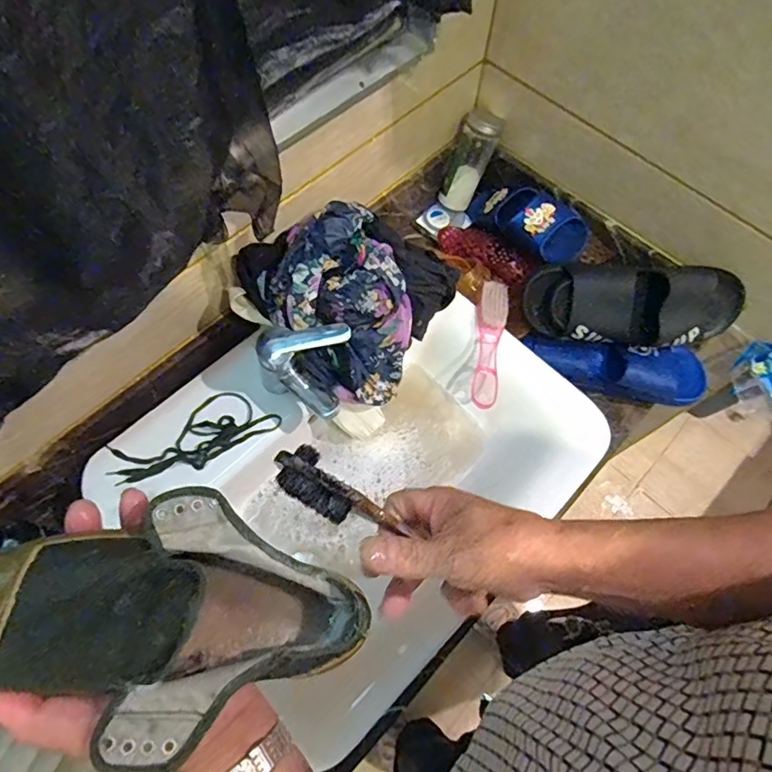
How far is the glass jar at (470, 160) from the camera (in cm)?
88.3
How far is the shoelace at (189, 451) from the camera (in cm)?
66.7
